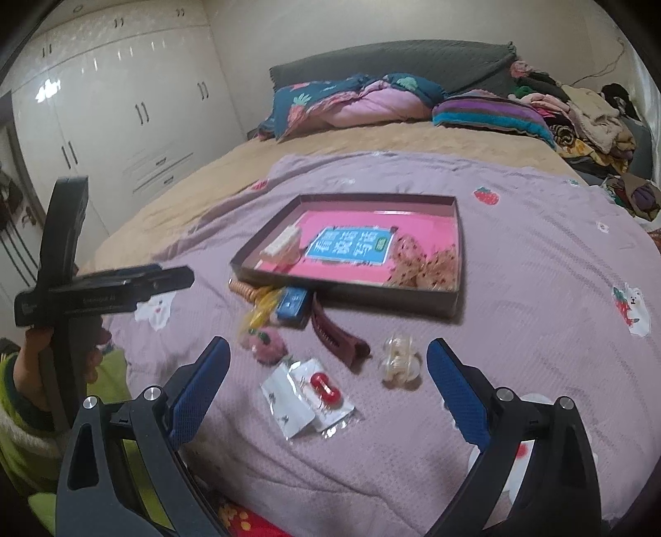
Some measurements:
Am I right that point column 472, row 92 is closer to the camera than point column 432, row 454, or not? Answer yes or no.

no

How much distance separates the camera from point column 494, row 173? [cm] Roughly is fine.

Judging by eye, point column 494, row 173 is 50cm from the camera.

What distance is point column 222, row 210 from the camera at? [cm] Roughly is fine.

From the lens, point column 222, row 210 is about 58cm away.

